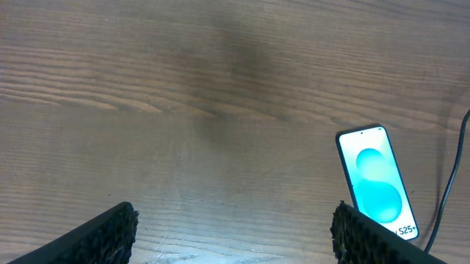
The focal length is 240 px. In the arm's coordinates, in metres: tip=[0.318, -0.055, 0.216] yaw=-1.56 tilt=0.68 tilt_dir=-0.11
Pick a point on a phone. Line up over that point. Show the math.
Phone: at (377, 191)
Spot straight below the gripper: (218, 195)
Gap right in the picture ≈ 0.215 m
Gap up in the picture ≈ 0.006 m
Picture right, in the arm's axes = (cos(yaw), sin(yaw)) = (cos(-1.56), sin(-1.56)) = (0.011, -1.000)
Picture up, in the arm's axes = (-sin(yaw), cos(yaw)) = (1.000, 0.011)
Move = gap right × picture right + gap up × picture up = 0.215 × (0.011, -1.000) + 0.006 × (1.000, 0.011) = (0.008, -0.215) m
Target = tip + move = (0.318, -0.055) + (0.008, -0.215) = (0.326, -0.270) m
Length of the move = √(0.008² + (-0.215)²) = 0.215 m
Lined up already (within 0.02 m)? 0.215 ≥ 0.02, so no
